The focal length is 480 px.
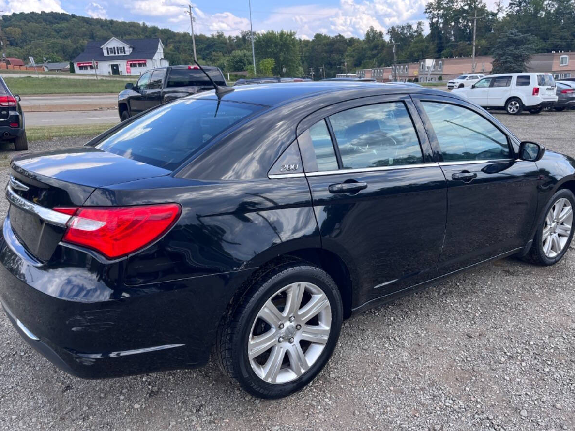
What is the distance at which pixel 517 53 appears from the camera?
47.7 meters

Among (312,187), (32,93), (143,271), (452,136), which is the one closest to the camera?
(143,271)

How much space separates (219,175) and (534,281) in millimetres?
3071

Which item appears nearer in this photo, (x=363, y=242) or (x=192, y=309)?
(x=192, y=309)

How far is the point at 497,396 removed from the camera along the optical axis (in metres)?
2.65

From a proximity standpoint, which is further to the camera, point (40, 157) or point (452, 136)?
point (452, 136)

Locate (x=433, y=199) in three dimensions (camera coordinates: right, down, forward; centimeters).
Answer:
(95, -11, 313)

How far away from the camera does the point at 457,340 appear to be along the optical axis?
10.5 feet

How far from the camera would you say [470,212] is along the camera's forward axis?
11.1 ft

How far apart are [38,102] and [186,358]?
28.6 metres

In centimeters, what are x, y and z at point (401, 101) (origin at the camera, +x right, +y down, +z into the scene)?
(75, -75, 320)

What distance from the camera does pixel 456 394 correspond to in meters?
2.67

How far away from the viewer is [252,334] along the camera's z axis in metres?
2.52

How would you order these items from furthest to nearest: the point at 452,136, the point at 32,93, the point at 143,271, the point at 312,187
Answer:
the point at 32,93 → the point at 452,136 → the point at 312,187 → the point at 143,271

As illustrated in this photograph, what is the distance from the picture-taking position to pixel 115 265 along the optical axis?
2.09m

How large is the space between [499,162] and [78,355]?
3.09 metres

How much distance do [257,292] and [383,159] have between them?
47.7 inches

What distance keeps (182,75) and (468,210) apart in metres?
11.2

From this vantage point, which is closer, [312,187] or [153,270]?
[153,270]

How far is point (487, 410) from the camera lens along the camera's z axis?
2.54 metres

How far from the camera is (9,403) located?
8.49ft

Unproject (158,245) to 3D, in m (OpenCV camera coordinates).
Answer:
(-0.56, 0.13, 2.13)

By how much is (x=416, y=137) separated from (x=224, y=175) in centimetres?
143
